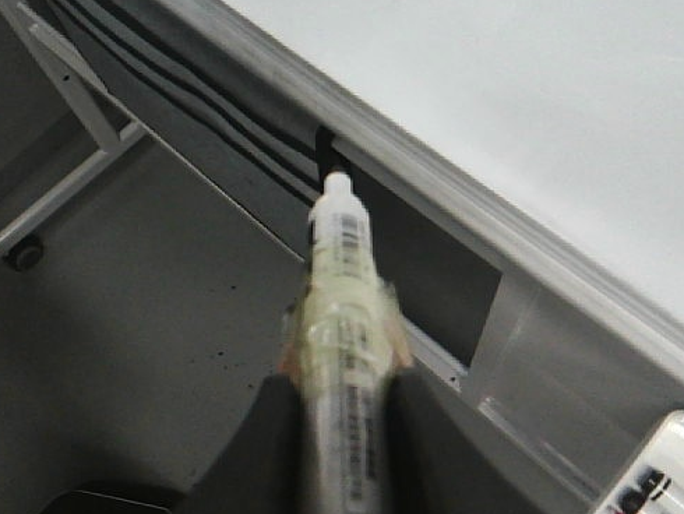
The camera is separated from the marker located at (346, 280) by 13.5 cm.
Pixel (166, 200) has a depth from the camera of 126.0 cm.
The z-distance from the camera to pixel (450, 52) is 26.0 cm.
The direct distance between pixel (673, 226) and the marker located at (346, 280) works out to 14.9 cm.
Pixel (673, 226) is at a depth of 23.3 cm.
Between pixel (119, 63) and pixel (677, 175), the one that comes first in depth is pixel (677, 175).
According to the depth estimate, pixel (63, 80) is 103.1 cm from the camera.
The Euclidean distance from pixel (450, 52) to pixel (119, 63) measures 44.9 cm.
